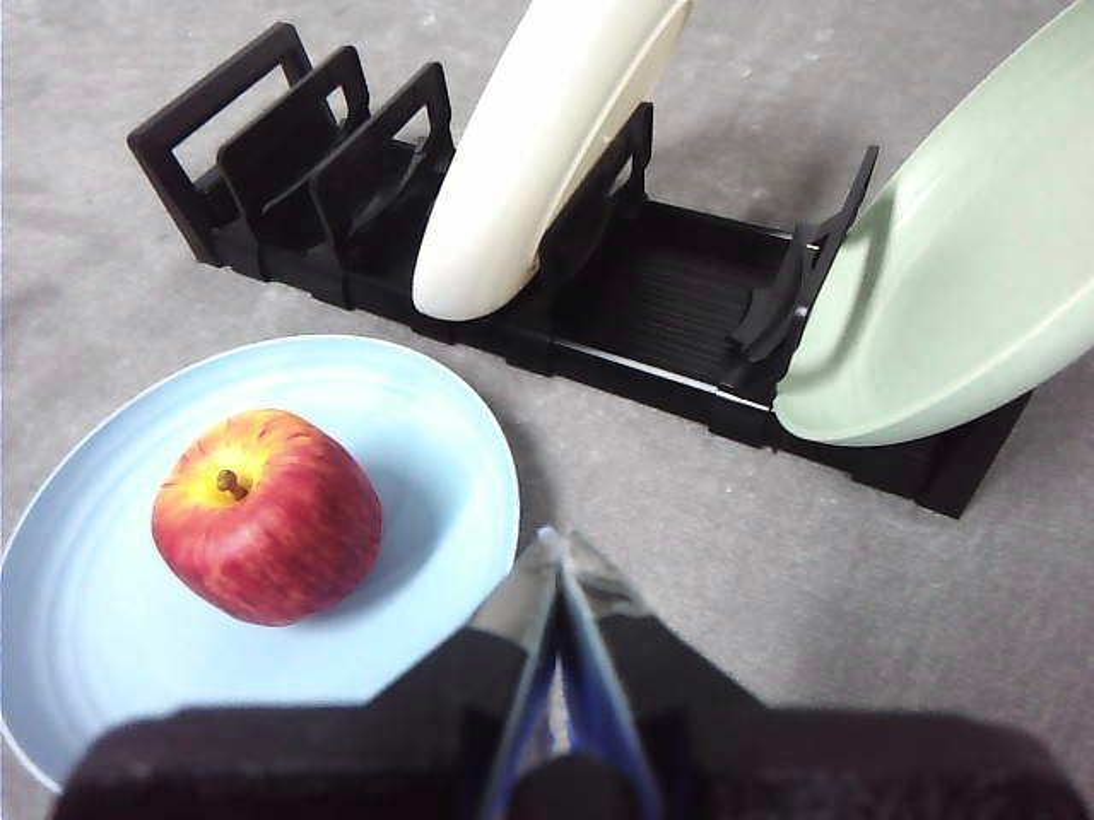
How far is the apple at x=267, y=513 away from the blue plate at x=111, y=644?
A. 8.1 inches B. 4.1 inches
B. 4.1 inches
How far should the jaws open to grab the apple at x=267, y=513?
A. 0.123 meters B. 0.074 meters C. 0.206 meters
B. 0.074 meters
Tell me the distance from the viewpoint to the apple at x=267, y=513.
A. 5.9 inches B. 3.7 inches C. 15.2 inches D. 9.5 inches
D. 9.5 inches
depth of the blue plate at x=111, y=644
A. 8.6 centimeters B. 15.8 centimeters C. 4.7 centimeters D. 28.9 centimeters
D. 28.9 centimeters
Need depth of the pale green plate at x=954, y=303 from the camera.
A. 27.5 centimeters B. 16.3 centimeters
A. 27.5 centimeters
